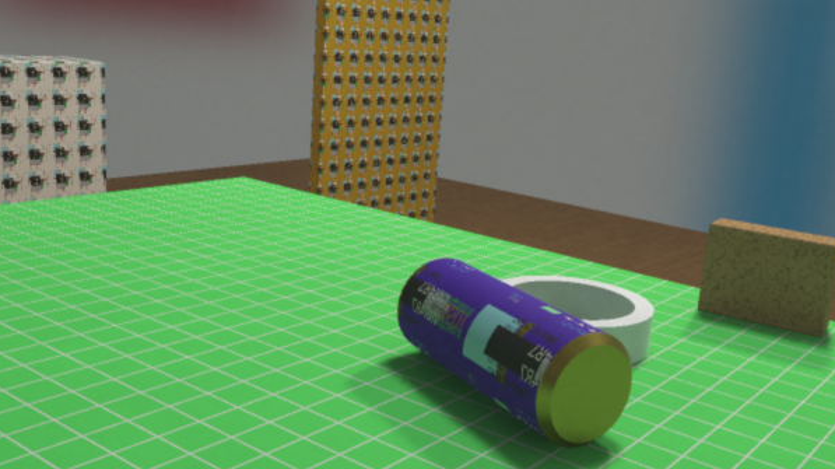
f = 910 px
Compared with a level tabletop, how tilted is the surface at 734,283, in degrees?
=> 90 deg
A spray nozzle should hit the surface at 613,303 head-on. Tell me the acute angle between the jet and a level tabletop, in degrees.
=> 0 deg
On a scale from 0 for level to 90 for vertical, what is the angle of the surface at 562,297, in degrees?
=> 90 deg
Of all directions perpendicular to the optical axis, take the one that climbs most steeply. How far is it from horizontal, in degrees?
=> 77 deg
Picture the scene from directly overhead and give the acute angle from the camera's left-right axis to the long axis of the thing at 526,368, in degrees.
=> 61 deg
